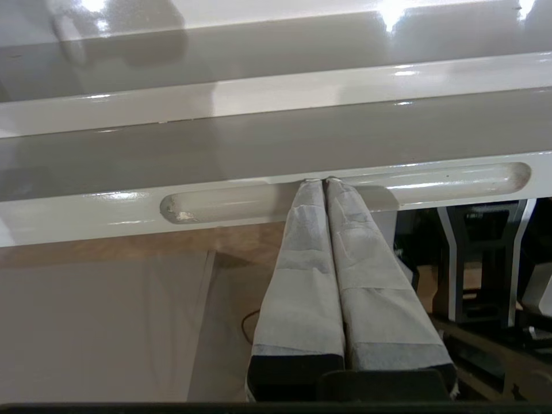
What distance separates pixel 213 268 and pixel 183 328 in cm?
16.1

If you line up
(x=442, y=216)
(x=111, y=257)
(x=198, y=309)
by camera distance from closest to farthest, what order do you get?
1. (x=442, y=216)
2. (x=198, y=309)
3. (x=111, y=257)

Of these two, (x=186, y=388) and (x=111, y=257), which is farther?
(x=111, y=257)

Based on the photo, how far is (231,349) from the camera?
81.5 centimetres

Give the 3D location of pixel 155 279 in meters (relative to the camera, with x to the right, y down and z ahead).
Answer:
(-0.260, 0.157, 0.813)

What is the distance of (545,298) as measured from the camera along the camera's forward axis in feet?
2.014

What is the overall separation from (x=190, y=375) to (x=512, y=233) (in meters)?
0.575

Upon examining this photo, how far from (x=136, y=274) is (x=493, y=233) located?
0.716 m

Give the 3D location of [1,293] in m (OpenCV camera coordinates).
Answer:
(-0.607, 0.192, 0.840)

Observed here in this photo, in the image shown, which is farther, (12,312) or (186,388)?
(12,312)

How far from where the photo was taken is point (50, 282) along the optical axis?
84.9 centimetres

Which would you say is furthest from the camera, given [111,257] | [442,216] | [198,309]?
[111,257]

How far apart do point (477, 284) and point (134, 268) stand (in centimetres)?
71.2

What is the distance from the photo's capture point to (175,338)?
67.9cm

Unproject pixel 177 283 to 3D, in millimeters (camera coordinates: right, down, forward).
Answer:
(-208, 162, 795)

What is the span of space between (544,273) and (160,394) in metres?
0.665

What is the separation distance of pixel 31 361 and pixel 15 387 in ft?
0.160

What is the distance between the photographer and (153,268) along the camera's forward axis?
2.762ft

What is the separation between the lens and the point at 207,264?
0.835 m

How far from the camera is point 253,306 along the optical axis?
98.2cm

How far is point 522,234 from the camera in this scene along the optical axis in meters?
0.626

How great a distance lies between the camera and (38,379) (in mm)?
647
